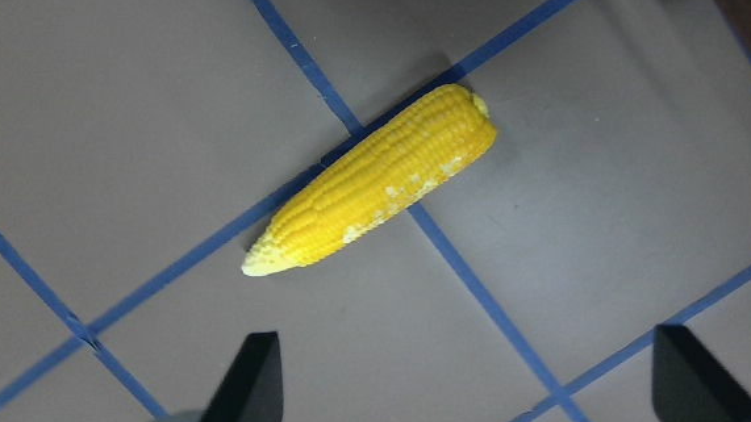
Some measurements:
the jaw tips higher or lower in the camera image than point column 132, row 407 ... higher
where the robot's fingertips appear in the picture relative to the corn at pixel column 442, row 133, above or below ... below
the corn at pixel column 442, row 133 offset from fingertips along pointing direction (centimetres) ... 19.5
